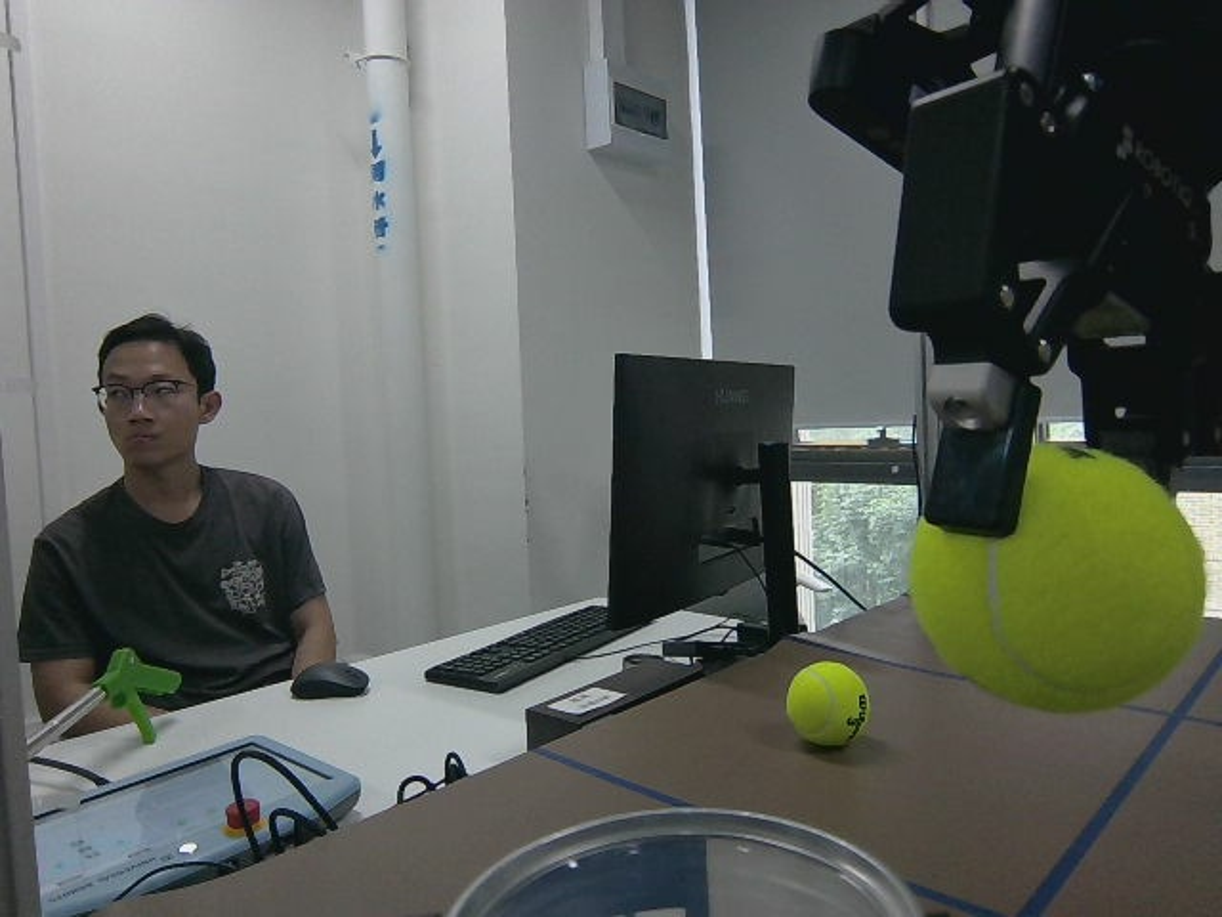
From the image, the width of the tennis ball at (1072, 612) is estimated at 7.0 cm.
